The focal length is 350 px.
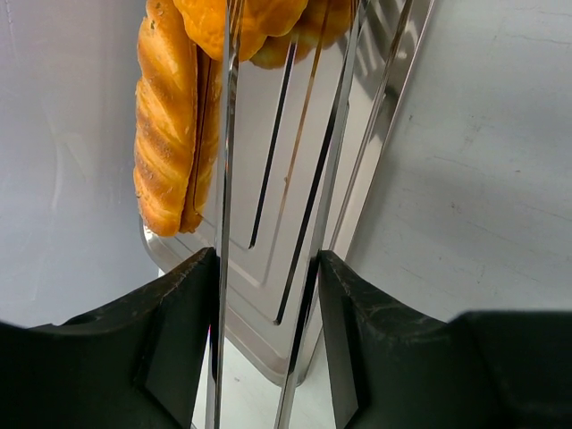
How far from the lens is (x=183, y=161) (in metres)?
0.31

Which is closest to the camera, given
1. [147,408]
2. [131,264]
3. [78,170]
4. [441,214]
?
[147,408]

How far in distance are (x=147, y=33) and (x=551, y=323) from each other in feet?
1.06

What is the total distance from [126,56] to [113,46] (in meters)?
0.01

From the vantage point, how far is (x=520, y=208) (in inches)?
6.07

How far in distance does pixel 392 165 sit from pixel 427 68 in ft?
0.17

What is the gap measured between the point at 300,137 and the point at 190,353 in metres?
0.16

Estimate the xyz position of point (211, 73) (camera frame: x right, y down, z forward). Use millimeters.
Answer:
(-56, -118, 286)

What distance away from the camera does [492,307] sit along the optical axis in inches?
6.67

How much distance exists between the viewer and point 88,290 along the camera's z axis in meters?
0.43

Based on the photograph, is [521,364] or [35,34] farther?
[35,34]

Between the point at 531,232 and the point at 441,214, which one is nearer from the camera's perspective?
the point at 531,232

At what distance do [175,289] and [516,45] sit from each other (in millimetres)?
165

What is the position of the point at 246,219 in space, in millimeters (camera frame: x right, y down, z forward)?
(-27, 1, 287)

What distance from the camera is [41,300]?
1.291 ft

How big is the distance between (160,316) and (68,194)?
13.30 inches

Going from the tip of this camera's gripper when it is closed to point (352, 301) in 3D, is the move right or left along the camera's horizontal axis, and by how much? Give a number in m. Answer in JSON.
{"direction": "right", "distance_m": 0.024}

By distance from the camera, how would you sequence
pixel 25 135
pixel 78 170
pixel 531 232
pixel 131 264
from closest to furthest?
pixel 531 232, pixel 25 135, pixel 78 170, pixel 131 264

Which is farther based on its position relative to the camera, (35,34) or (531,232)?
(35,34)

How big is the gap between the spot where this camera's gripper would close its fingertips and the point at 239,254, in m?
0.15

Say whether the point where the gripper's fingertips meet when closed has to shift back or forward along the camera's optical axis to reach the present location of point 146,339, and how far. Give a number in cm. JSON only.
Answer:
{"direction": "back", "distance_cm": 7.5}

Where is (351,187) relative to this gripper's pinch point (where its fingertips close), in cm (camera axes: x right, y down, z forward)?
(4.9, -3.5, 6.1)

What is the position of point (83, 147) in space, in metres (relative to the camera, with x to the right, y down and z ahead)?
(-0.196, -0.070, 0.348)

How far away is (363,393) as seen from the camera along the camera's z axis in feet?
0.22

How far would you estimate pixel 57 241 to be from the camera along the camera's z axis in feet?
1.23

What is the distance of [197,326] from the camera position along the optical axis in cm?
11.7

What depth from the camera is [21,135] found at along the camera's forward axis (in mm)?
307
